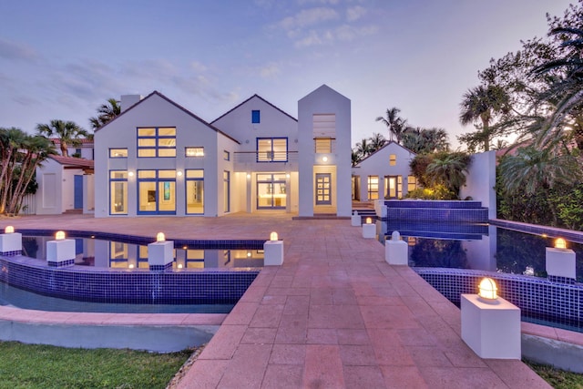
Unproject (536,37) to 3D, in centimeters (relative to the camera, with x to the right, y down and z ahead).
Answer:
(1046, -668, 1168)

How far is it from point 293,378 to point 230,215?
13.7 metres

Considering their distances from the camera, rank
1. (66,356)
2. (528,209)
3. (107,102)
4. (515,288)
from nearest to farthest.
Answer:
(66,356), (515,288), (528,209), (107,102)

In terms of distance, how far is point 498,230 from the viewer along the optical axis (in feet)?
37.0

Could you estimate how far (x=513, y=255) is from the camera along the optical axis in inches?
278

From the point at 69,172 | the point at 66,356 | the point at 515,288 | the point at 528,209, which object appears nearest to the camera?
the point at 66,356

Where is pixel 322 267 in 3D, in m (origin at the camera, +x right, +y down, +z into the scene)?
(0.57, 1.35, 5.09)

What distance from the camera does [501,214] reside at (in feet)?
41.8

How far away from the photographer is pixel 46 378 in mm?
2496

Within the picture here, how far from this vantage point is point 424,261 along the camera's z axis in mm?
6496

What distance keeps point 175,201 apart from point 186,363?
1343 centimetres

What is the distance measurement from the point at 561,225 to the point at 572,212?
2.82ft

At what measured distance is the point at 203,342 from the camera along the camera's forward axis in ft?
9.88

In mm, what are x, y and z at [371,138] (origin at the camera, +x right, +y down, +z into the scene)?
(9380, -6647, 32250)

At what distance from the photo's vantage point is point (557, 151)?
1015cm

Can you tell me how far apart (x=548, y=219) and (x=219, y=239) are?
1229 centimetres

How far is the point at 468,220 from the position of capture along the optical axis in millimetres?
13406

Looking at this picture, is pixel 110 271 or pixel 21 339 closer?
pixel 21 339

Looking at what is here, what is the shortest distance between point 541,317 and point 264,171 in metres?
14.3

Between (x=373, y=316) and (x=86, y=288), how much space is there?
5.04 meters

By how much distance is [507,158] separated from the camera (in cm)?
1180

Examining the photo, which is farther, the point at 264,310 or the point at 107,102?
the point at 107,102

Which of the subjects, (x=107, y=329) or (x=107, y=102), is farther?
(x=107, y=102)
